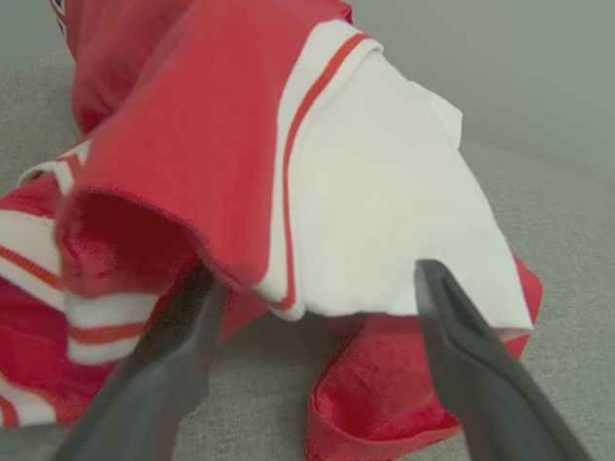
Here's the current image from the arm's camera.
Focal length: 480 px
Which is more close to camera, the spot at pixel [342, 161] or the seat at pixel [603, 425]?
the spot at pixel [342, 161]
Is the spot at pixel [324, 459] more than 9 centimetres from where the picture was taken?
yes
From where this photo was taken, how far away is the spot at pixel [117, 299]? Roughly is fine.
8 centimetres
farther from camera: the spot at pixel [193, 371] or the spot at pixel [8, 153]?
the spot at pixel [8, 153]
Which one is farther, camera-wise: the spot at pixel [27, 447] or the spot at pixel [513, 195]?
the spot at pixel [513, 195]
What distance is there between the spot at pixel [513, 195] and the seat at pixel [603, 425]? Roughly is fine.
17 centimetres
